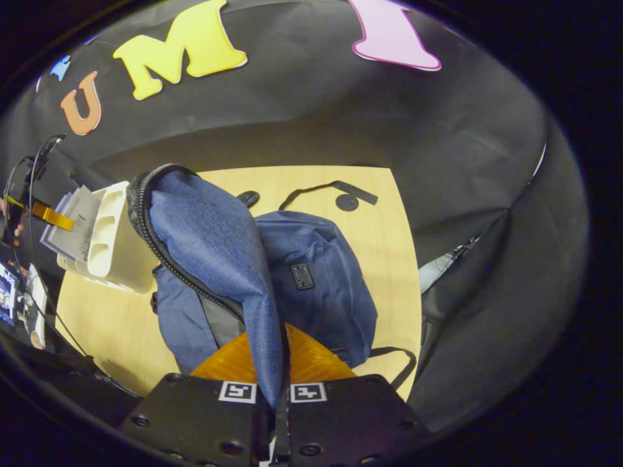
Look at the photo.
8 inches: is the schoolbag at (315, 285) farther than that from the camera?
yep
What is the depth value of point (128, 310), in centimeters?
35.4
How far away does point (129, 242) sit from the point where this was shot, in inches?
12.9
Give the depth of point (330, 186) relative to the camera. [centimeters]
55.0
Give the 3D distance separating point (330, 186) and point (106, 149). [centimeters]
77.6
